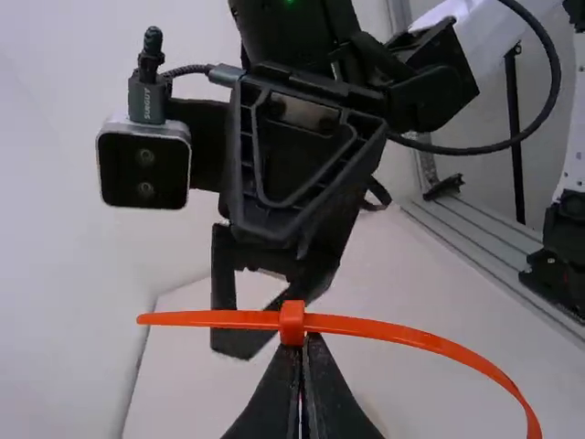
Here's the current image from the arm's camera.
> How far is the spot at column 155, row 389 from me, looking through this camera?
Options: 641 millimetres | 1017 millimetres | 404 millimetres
641 millimetres
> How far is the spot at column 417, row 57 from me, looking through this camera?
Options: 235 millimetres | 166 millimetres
235 millimetres
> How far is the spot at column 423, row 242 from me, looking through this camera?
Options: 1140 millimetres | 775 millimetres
775 millimetres
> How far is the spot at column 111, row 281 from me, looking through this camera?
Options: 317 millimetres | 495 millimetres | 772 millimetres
772 millimetres
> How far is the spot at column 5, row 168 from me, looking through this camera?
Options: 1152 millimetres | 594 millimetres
594 millimetres
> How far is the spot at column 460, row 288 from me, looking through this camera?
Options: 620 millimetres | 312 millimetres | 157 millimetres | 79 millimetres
620 millimetres
